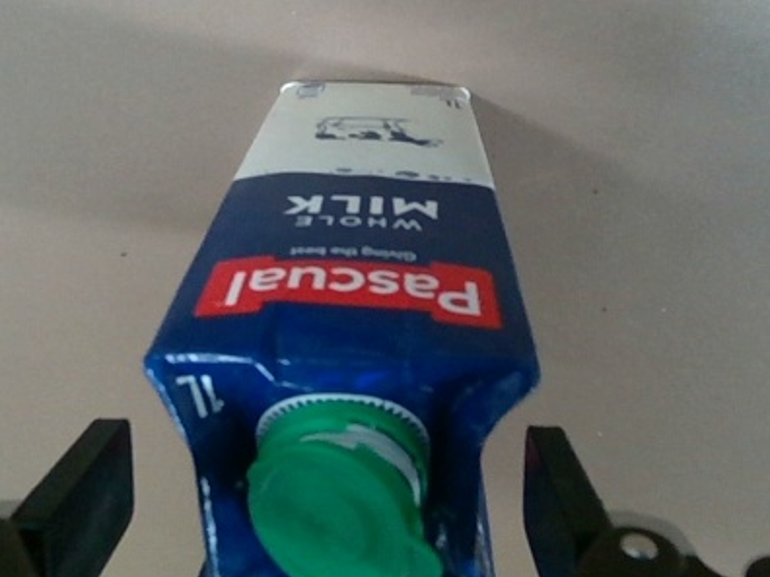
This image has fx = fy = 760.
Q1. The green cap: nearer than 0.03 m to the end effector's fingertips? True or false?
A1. false

